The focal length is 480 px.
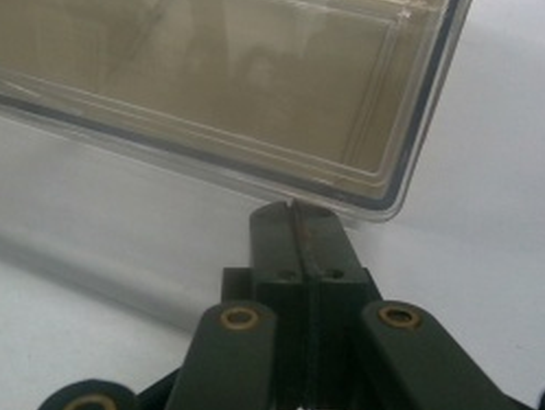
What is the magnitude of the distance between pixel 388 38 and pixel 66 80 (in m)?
0.152

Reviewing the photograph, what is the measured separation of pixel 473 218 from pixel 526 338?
0.047 m

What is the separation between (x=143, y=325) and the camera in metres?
0.163

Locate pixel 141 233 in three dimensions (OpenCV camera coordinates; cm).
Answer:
(-5.1, 1.1, 18.2)

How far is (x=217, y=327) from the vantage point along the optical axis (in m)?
0.072

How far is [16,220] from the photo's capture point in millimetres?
184

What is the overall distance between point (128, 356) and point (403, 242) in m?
0.107

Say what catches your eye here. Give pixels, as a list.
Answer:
- clear drawer box [145, 55]

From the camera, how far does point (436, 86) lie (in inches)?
3.86

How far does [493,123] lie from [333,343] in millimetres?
162

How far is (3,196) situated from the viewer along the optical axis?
19.0cm

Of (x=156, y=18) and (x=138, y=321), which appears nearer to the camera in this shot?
(x=138, y=321)

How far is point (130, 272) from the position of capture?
0.568 feet

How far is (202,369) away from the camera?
6.2 cm

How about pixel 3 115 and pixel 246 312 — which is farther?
pixel 3 115

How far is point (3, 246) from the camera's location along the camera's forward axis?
0.585 ft

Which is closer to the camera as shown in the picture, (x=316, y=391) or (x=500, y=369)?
(x=316, y=391)

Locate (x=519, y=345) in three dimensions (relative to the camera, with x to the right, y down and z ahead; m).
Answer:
(0.082, 0.047, 0.161)
